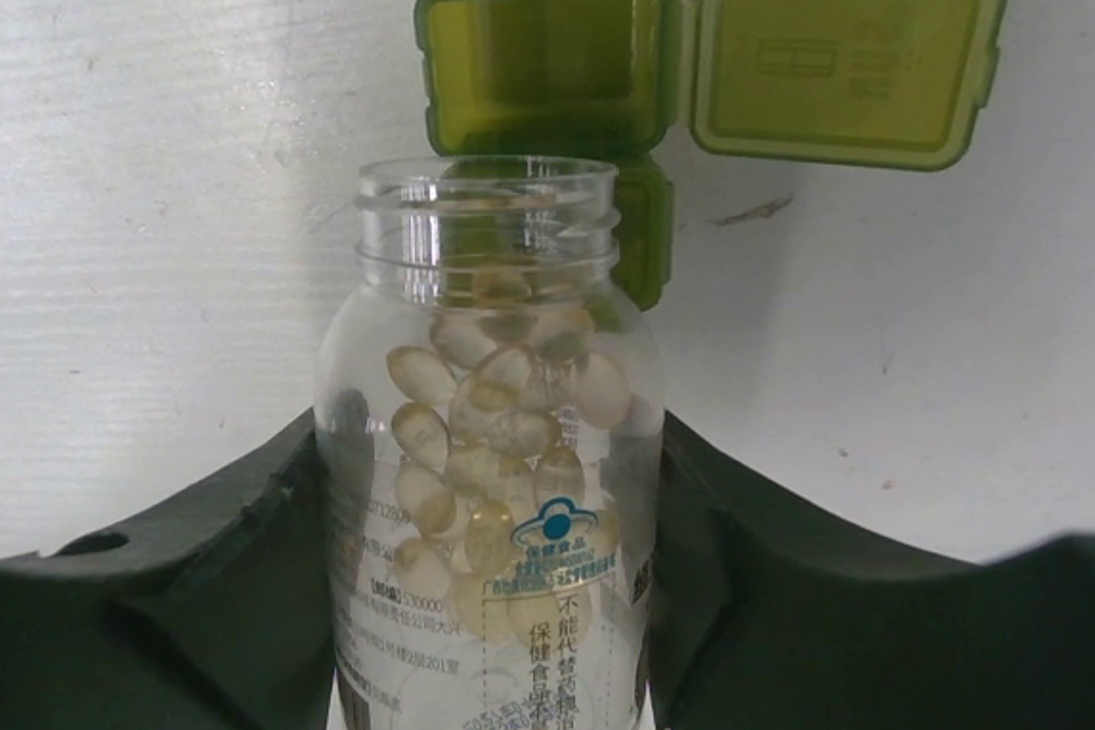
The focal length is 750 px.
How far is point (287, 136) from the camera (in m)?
0.149
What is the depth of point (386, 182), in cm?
9.4
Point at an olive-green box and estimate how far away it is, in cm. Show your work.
Location: (545, 62)
Endpoints: (430, 141), (971, 134)
Span in pixels = √((971 − 430)² + (141 − 134)²) = 541 px
True span ≈ 8.3 cm
Depth = focal length × true span / span in pixels = 750 × 8.3 / 541 = 11.5 cm
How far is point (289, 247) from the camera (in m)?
0.162
